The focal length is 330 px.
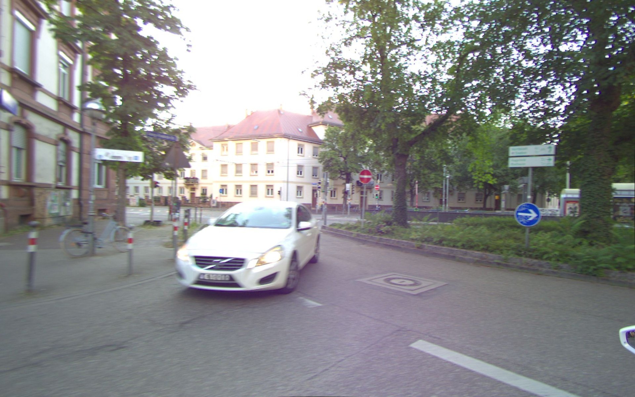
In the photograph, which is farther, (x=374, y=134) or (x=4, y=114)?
(x=374, y=134)

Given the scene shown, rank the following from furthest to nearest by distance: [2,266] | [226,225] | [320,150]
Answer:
[320,150] → [2,266] → [226,225]

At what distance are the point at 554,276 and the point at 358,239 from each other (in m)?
6.93

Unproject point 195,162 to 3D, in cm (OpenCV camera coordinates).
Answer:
(-2262, -670, 5925)

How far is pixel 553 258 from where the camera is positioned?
25.8 feet

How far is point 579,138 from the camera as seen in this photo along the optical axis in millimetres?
9460

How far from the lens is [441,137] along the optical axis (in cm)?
1603

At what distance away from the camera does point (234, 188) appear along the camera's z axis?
1928 inches

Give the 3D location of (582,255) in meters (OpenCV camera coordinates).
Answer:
(5.80, 1.16, 7.20)

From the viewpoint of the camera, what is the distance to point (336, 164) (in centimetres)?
4408

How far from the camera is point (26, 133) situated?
493 inches

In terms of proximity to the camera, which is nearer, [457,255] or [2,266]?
[2,266]

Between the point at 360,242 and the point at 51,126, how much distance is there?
46.4ft

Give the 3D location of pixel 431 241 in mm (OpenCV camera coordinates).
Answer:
(3572, 1230, 10432)

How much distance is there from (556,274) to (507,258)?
1232 millimetres

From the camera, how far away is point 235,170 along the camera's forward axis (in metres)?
48.9

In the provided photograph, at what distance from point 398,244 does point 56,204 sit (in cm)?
1403

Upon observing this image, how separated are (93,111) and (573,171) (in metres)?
12.5

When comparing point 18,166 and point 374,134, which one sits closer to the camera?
point 18,166

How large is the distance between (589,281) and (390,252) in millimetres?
4486

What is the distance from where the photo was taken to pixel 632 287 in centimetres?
631

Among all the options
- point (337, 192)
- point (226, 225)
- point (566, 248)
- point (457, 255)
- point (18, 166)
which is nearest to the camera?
point (226, 225)

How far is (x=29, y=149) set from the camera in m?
12.6
